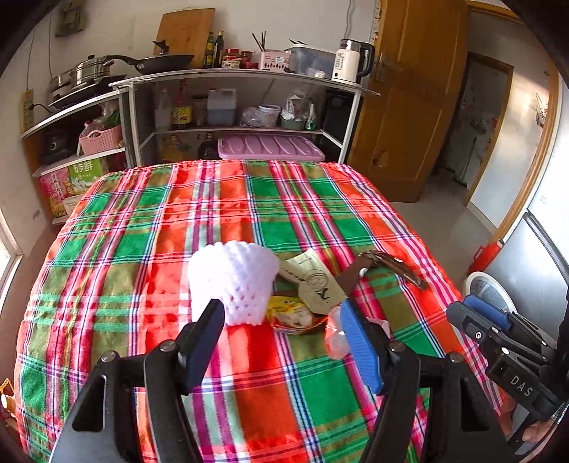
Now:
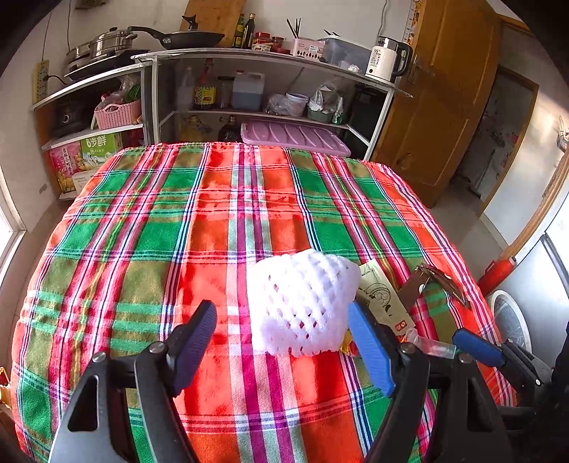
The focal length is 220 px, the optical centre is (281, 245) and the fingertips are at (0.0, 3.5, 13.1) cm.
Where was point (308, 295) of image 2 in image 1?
[225, 276]
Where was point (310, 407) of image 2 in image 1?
[243, 376]
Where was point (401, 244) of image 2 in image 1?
[349, 234]
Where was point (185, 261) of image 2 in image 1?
[151, 262]
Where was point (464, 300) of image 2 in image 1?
[420, 281]
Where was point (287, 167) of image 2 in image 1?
[242, 177]
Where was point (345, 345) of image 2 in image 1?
[274, 322]
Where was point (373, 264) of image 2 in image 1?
[311, 253]
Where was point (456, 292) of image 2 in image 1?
[408, 274]
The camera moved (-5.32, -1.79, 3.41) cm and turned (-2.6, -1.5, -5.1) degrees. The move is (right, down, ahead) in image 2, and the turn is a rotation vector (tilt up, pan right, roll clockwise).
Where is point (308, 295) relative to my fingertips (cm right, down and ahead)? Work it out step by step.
Same point in image 1: (225, 276)
Lens distortion: small
Corrected for the turn = (225, 276) rotated by (2.6, 1.5, 5.1) degrees = (229, 261)
Disparity in x = 229 − 308 = -79 px
Pixels from centre = 229 − 281 = -52 px
Depth = (focal length × move right − pixels from centre × move ahead) / disparity = (220 × (-5.32) − (-52) × 3.41) / (-79) = (-1170.4 − (-177.32)) / (-79) = -993.08 / (-79) = 12.6 cm
Right of the camera = (x − centre x) × depth / focal length = (308 − 281) × 12.6 / 220 = 1.5 cm
Down from the camera = (y − centre y) × depth / focal length = (295 − 245) × 12.6 / 220 = 2.9 cm
Offset = (right, down, depth) − fingertips = (1.5, 2.9, 12.6) − (0.0, 3.5, 13.1) = (1.5, -0.6, -0.5) cm
Would closing now pinch that exact spot? yes
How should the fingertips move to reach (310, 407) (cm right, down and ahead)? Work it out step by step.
Same point in image 1: (243, 376)
Lens distortion: too large to triangulate
Depth by eye ≈ 11.6 cm
Right of the camera ≈ 2.0 cm
Down from the camera ≈ 10.8 cm
Offset = (right, down, depth) − fingertips = (2.0, 10.8, 11.6) − (0.0, 3.5, 13.1) = (2.0, 7.3, -1.5) cm
Would closing now pinch that exact spot? no
